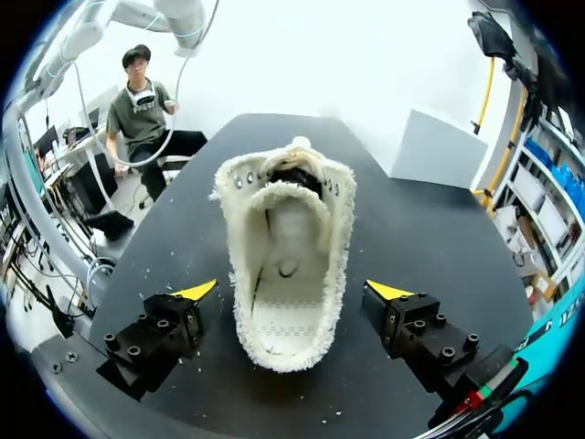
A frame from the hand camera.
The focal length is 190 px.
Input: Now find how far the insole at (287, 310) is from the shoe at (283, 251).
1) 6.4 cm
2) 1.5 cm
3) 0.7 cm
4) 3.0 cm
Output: 1
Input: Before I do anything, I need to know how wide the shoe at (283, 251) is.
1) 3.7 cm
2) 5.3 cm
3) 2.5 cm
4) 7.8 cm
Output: 4
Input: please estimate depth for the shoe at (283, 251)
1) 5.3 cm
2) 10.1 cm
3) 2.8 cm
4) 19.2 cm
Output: 4
